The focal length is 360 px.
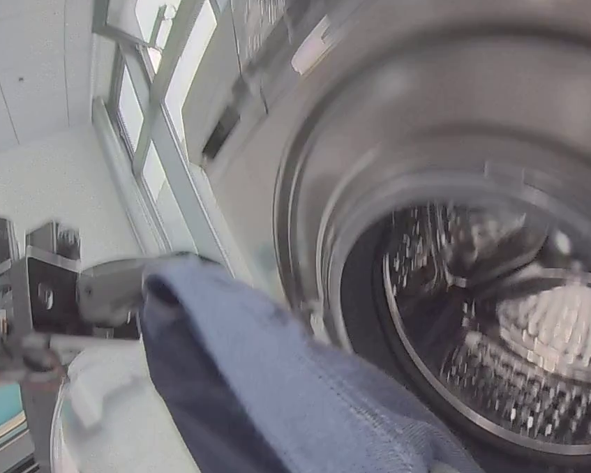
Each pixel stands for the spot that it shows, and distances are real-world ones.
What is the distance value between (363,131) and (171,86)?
266.8 centimetres

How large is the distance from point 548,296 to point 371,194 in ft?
1.276

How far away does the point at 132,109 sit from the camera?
3.333m

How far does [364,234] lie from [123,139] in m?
4.243

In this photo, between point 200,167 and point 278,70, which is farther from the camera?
point 200,167

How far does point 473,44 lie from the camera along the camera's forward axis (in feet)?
0.474

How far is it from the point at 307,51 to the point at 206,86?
17.2 cm

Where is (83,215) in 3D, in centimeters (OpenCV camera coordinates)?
(-218.7, -24.3, 364.9)

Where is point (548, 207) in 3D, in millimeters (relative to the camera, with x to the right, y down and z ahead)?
(114, -16, 140)

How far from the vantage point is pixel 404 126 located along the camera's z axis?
204 millimetres

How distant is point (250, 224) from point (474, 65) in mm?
302

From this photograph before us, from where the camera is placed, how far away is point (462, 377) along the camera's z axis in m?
0.391

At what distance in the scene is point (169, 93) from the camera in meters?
2.598

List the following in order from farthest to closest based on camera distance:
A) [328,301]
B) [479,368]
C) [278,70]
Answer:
[479,368], [328,301], [278,70]

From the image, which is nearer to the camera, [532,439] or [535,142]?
[535,142]

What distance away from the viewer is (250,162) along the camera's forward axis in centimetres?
35.4

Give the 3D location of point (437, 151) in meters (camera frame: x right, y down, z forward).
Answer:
(0.077, -0.049, 0.190)

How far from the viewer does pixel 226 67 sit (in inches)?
12.53

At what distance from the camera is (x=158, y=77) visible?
2.580m

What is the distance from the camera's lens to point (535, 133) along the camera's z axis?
140 millimetres

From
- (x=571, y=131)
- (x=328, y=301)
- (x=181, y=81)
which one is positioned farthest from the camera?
(x=181, y=81)

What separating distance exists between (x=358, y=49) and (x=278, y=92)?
0.299ft

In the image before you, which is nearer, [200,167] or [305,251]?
[305,251]
